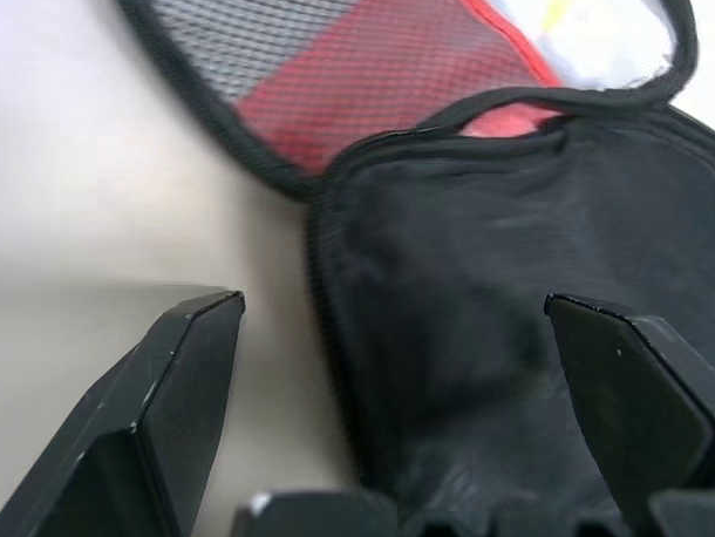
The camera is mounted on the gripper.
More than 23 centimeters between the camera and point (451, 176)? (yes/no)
No.
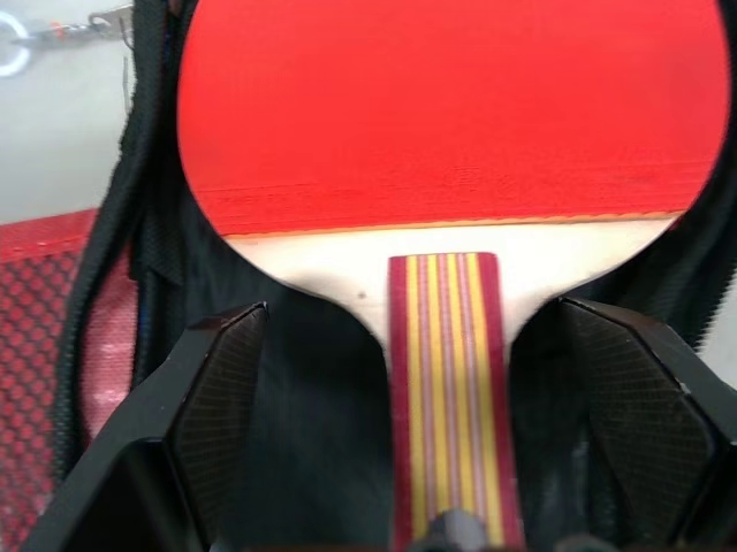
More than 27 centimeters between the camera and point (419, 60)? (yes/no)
No.
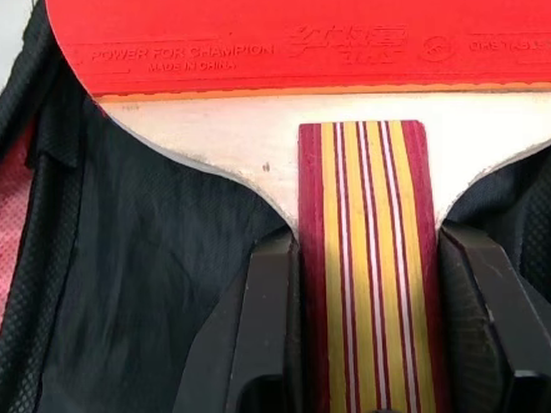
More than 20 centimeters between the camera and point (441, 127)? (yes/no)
No.
